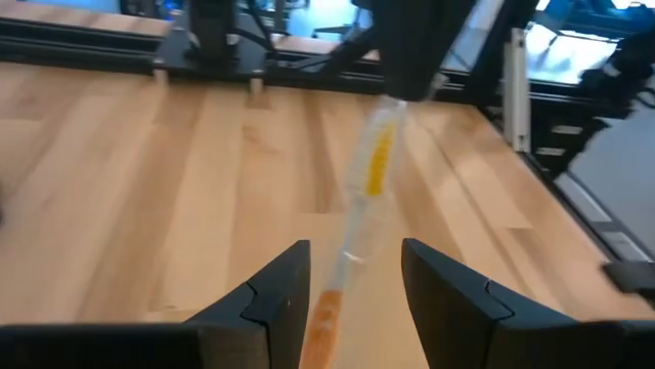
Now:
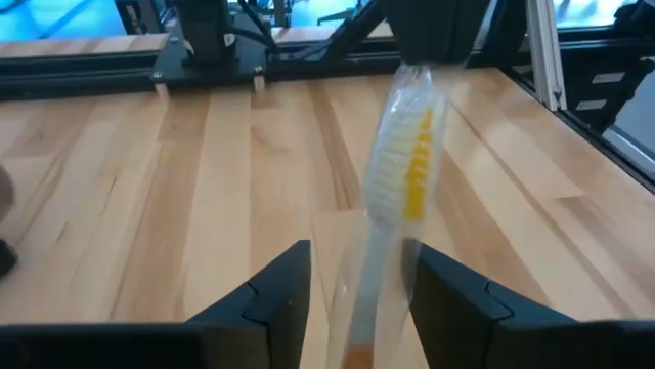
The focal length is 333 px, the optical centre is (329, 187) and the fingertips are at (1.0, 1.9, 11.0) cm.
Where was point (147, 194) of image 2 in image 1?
[137, 174]
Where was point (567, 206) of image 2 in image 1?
[517, 236]
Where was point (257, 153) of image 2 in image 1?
[247, 150]
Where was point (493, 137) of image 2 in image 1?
[462, 167]
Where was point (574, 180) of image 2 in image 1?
[526, 215]
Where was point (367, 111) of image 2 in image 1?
[354, 127]
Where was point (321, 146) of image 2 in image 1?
[309, 152]
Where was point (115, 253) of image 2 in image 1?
[99, 228]
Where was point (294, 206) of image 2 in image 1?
[277, 204]
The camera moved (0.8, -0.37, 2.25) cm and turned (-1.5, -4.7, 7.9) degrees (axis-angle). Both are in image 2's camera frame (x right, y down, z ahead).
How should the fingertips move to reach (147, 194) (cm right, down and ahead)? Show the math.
Same point in image 1: (137, 174)
Lens distortion: small
With the camera's turn undone = (137, 174) rotated by (1.5, 4.7, -7.9) degrees = (171, 190)
Parallax in x = 171 - 147 = 24 px
Pixels from centre = 171 - 329 = -158 px
Depth = (focal length * move right - pixels from centre * move ahead) / parallax = (333 * 0.8 - (-158) * 2.25) / 24 = (266.4 - (-355.5)) / 24 = 621.9 / 24 = 25.9 cm
Right of the camera ≈ -14.3 cm
Down from the camera ≈ 0.5 cm
Offset = (right, down, depth) - fingertips = (-14.3, 0.5, 25.9) - (1.0, 1.9, 11.0) = (-15.3, -1.4, 14.9) cm
Would closing now pinch that exact spot? no
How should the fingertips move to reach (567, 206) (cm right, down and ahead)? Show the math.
Same point in image 1: (517, 236)
Lens distortion: small
With the camera's turn undone = (517, 236) rotated by (1.5, 4.7, -7.9) degrees = (559, 200)
Parallax in x = 559 - 567 = -8 px, too small to triangulate
Estimated depth ≈ 25.4 cm
Right of the camera ≈ 18.4 cm
Down from the camera ≈ 1.5 cm
Offset = (right, down, depth) - fingertips = (18.4, 1.5, 25.4) - (1.0, 1.9, 11.0) = (17.4, -0.4, 14.4) cm
Would closing now pinch that exact spot? no
